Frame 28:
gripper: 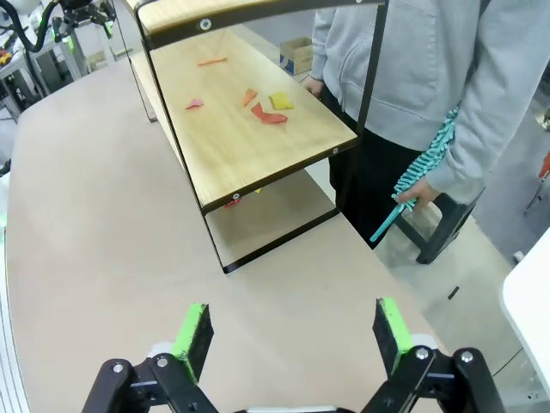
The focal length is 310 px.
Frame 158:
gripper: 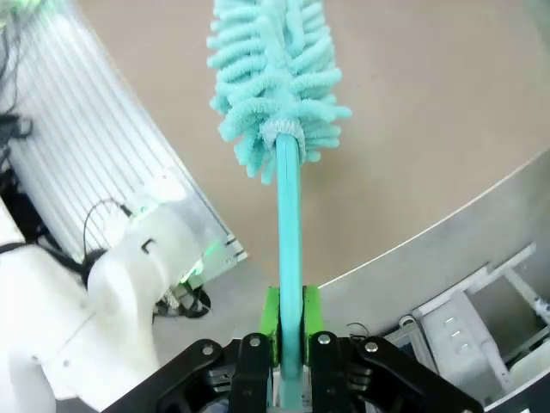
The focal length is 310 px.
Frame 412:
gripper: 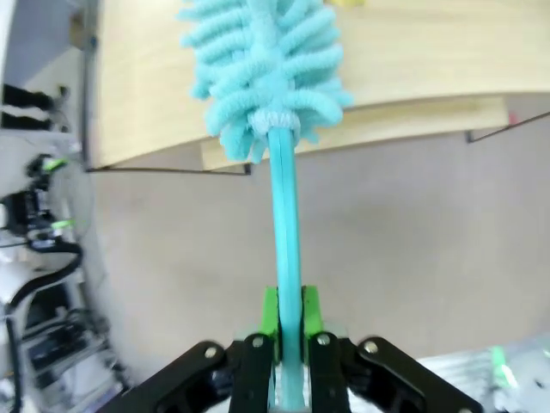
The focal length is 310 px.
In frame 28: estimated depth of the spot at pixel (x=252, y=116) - 36 cm
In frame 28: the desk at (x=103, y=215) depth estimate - 52 cm
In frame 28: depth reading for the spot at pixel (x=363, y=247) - 42 cm
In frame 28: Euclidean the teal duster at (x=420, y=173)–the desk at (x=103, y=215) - 61 cm
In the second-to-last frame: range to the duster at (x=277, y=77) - 13 cm
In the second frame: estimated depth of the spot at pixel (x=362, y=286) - 137 cm
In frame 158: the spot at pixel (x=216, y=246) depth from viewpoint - 56 cm
